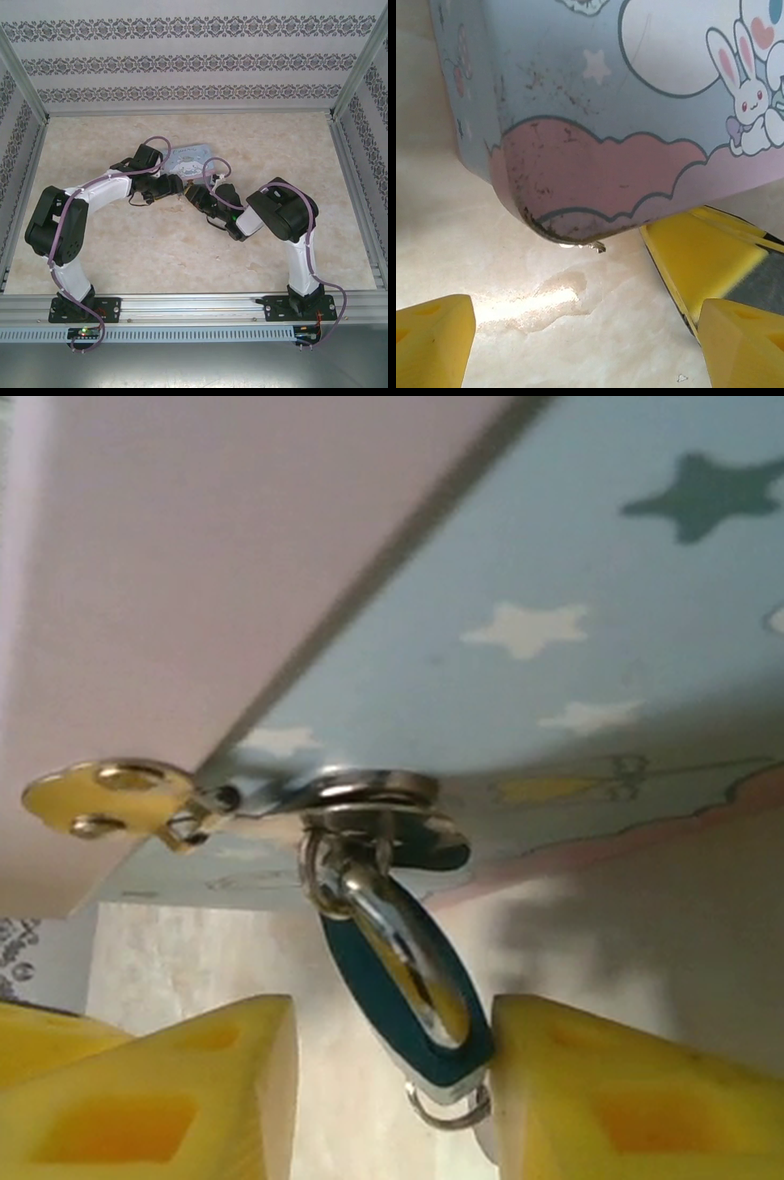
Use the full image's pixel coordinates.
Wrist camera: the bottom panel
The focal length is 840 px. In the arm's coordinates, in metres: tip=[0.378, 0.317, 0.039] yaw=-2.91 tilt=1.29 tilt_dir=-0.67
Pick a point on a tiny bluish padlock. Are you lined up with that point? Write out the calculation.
Tiny bluish padlock: at (394, 984)
Where the gripper would land if it went straight down: (396, 1036)
Gap right in the image ≈ 0.008 m
Gap up in the image ≈ 0.004 m
Image right, in the arm's axes = (cos(yaw), sin(yaw)) = (cos(-2.91), sin(-2.91)) = (-0.973, -0.230)
Image up, in the arm's axes = (-sin(yaw), cos(yaw)) = (0.230, -0.973)
Move = gap right * image right + gap up * image up = 0.008 * (-0.973, -0.230) + 0.004 * (0.230, -0.973) = (-0.007, -0.006) m
Target = tip + move = (0.378, 0.317) + (-0.007, -0.006) = (0.371, 0.311) m
Length of the move = sqrt((-0.007)^2 + (-0.006)^2) = 0.009 m
Lined up (within 0.02 m)? 0.009 < 0.02, so yes
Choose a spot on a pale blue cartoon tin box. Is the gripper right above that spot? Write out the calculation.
Pale blue cartoon tin box: at (736, 475)
Where the gripper would land if it went straight down: (396, 1036)
Gap right in the image ≈ 0.069 m
Gap up in the image ≈ 0.022 m
Image right, in the arm's axes = (cos(yaw), sin(yaw)) = (cos(-2.91), sin(-2.91)) = (-0.973, -0.230)
Image up, in the arm's axes = (-sin(yaw), cos(yaw)) = (0.230, -0.973)
Move = gap right * image right + gap up * image up = 0.069 * (-0.973, -0.230) + 0.022 * (0.230, -0.973) = (-0.062, -0.037) m
Target = tip + move = (0.378, 0.317) + (-0.062, -0.037) = (0.316, 0.280) m
Length of the move = sqrt((-0.062)^2 + (-0.037)^2) = 0.072 m
Lined up (within 0.02 m)? 0.072 >= 0.02, so no
